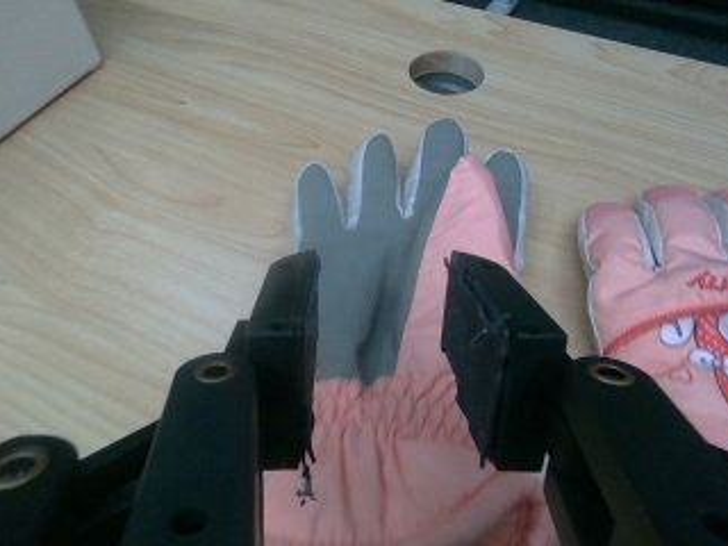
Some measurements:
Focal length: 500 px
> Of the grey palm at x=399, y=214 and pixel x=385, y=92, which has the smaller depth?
Of the grey palm at x=399, y=214 and pixel x=385, y=92, the one in front from the camera's view is the grey palm at x=399, y=214.
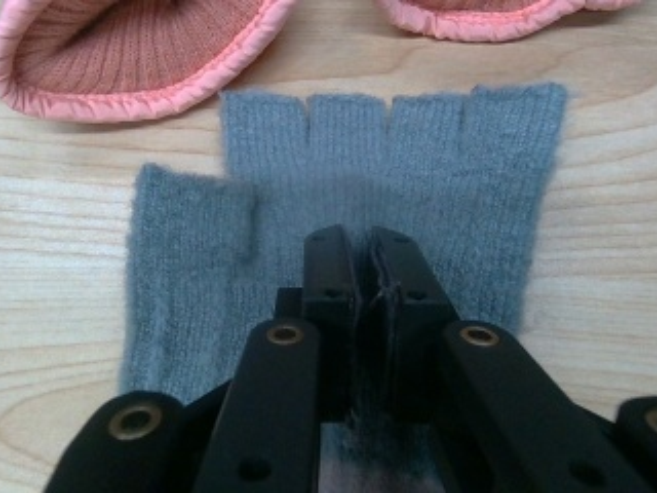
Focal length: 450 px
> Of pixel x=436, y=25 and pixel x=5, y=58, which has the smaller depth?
Of pixel x=436, y=25 and pixel x=5, y=58, the one in front from the camera's view is pixel x=5, y=58.
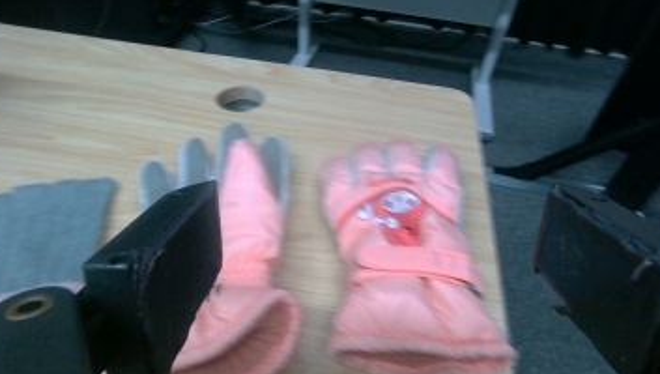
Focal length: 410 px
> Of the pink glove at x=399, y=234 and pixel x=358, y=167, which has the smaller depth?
Of the pink glove at x=399, y=234 and pixel x=358, y=167, the one in front from the camera's view is the pink glove at x=399, y=234.
